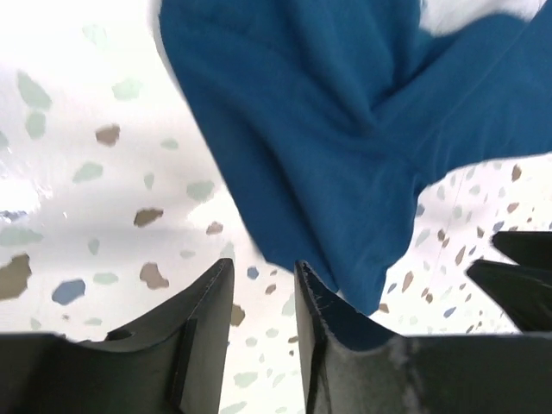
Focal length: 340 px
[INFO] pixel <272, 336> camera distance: 24.3 cm
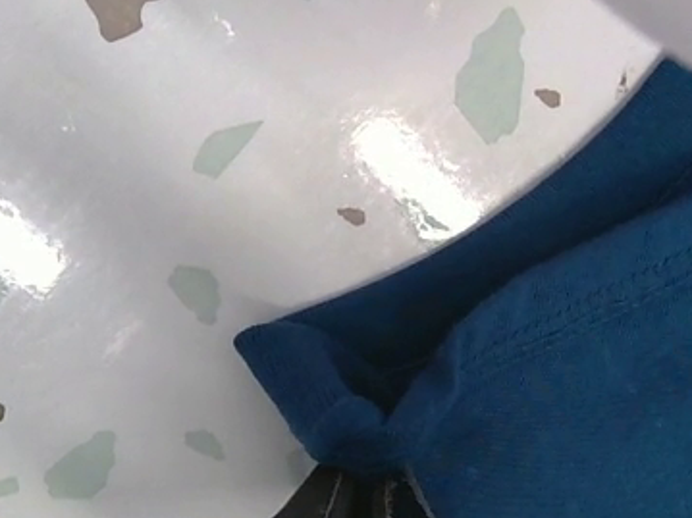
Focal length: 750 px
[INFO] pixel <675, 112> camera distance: 14.3 cm
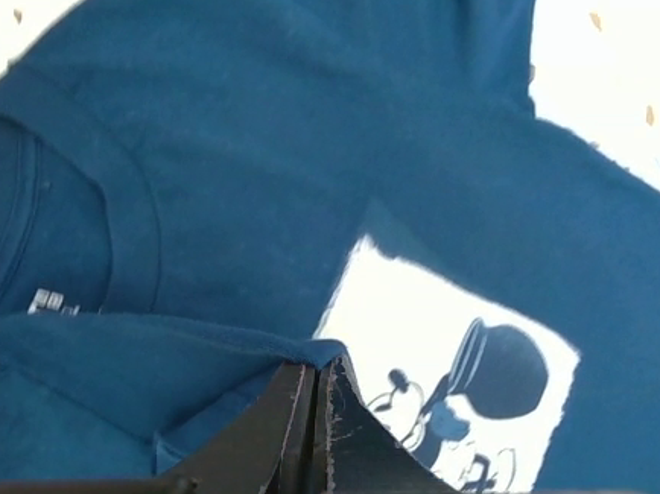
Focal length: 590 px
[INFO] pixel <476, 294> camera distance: 35.2 cm
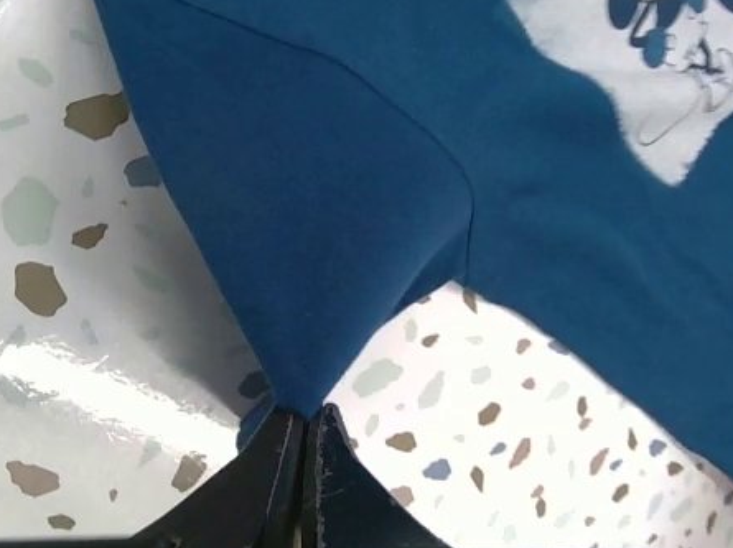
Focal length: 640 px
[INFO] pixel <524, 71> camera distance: 32.2 cm
